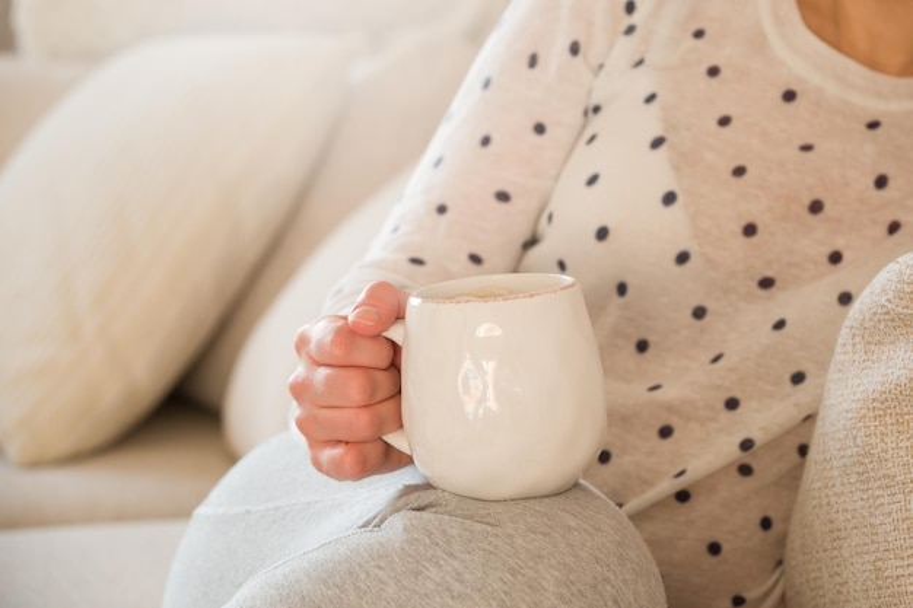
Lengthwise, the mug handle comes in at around 0.060 meters.
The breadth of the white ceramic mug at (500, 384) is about 0.097 meters.
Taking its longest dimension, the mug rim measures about 0.076 meters.
